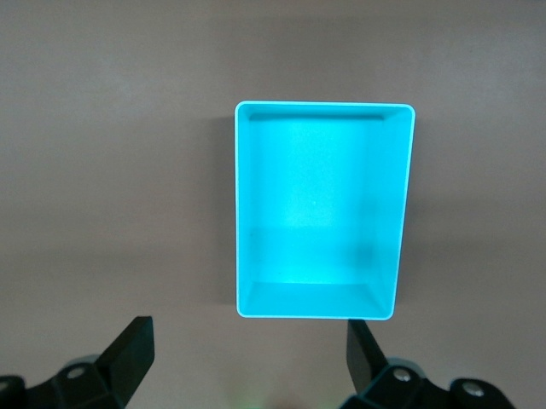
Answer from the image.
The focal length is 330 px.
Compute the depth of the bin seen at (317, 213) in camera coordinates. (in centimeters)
55.1
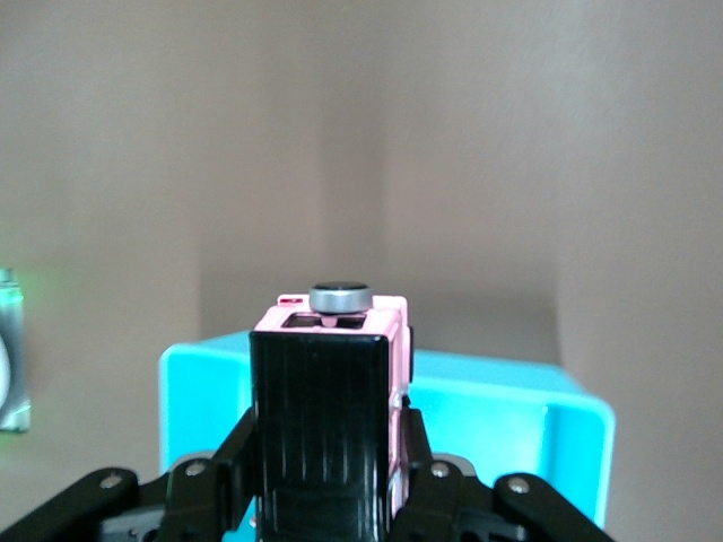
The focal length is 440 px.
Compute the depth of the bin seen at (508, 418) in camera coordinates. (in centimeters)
35.0
